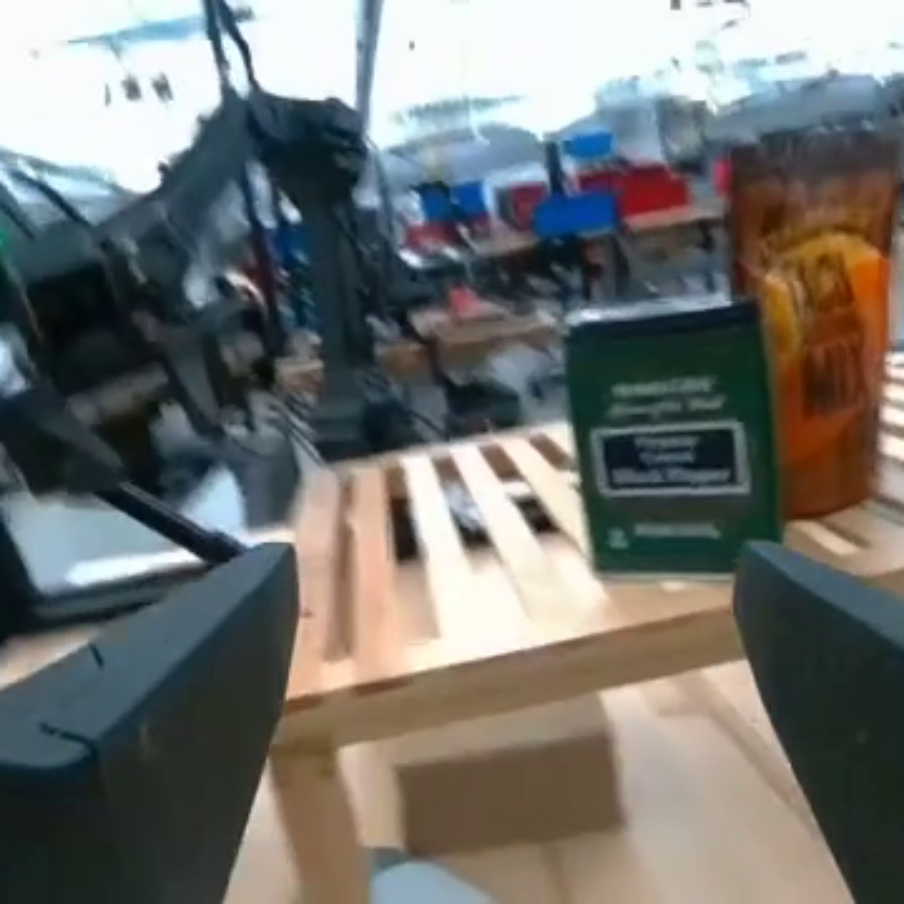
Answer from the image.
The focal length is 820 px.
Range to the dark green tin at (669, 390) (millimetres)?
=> 235 millimetres
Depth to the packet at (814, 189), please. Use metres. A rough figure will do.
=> 0.26 metres
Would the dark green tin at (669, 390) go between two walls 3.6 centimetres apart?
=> no
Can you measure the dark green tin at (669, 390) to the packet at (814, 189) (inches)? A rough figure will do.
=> 3 inches
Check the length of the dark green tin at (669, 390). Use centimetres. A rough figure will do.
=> 8 centimetres
